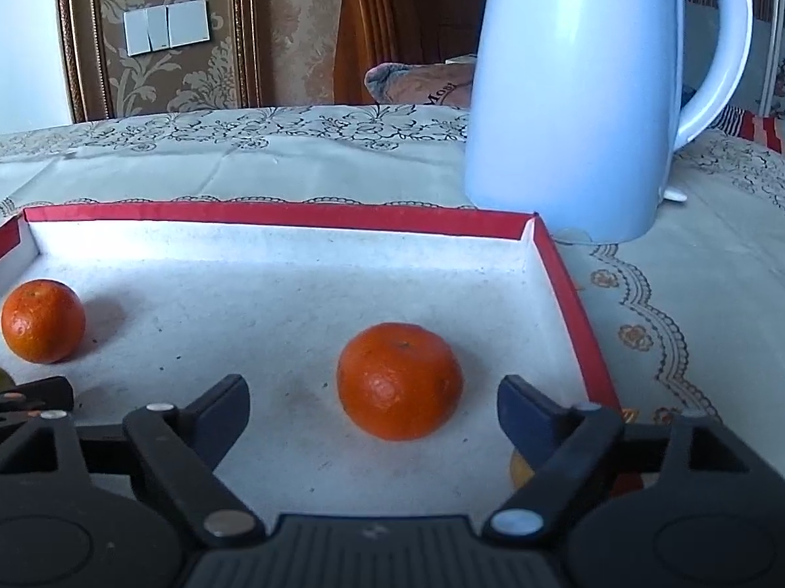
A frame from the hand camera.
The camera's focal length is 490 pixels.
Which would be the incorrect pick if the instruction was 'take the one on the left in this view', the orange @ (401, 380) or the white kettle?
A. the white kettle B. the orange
A
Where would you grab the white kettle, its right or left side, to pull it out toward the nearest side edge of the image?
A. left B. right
B
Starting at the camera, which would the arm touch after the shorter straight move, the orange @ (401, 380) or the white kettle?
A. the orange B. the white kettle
A
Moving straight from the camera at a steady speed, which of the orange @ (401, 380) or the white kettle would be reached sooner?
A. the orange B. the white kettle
A
